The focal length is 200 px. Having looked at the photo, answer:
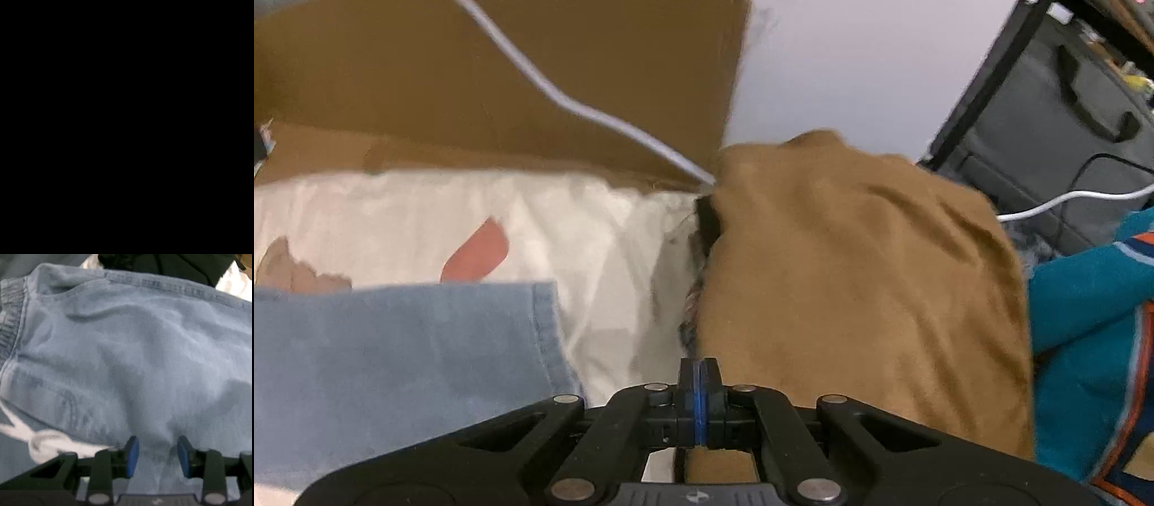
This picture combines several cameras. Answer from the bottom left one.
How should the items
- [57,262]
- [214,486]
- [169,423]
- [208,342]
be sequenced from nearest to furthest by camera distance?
[214,486] → [169,423] → [208,342] → [57,262]

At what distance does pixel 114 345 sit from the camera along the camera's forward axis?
226 mm

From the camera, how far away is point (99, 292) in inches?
10.91

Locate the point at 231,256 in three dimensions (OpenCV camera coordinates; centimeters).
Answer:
(19.6, -25.3, 29.8)

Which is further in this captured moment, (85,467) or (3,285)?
(3,285)

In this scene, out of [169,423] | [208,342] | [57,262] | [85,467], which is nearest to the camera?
[85,467]

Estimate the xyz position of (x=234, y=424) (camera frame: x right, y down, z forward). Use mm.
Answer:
(108, 45, 174)

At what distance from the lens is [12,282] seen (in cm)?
24.6

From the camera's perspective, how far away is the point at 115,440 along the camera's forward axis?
0.183 metres

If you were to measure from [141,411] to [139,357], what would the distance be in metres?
0.060

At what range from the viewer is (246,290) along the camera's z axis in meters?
0.317

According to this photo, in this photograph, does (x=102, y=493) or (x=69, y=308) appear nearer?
(x=102, y=493)

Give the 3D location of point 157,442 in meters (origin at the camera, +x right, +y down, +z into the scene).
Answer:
(0.028, 0.057, 0.176)

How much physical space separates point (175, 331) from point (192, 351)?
35 millimetres

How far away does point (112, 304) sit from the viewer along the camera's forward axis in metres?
0.265

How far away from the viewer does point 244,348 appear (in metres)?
0.229

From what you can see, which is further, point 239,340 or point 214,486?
point 239,340

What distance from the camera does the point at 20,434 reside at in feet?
0.636

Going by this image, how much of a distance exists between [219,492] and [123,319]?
229 mm

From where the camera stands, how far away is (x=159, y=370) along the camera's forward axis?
20.8cm

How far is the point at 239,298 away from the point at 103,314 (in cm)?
21.3

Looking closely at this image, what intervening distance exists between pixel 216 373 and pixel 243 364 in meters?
0.046

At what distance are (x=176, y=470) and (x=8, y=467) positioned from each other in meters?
0.178
